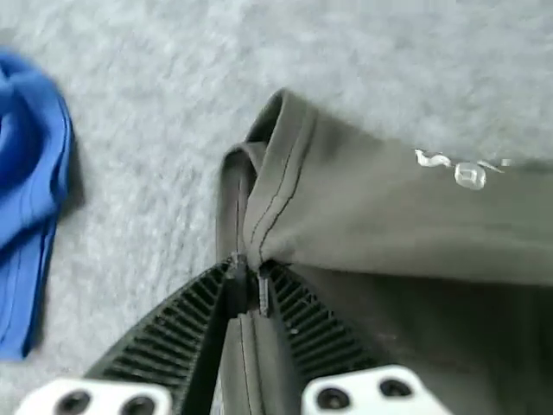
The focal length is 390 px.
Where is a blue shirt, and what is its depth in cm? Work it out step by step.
Position in the image: (26, 198)
Endpoints: (37, 67), (37, 334)
Size in the image = 334 − 67 = 267 px
True size ≈ 14.3 cm
Depth = focal length × true size ÷ size in the image = 390 × 14.3 ÷ 267 = 20.9 cm
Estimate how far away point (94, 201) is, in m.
0.21
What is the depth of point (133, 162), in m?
0.21
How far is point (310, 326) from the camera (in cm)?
9.6
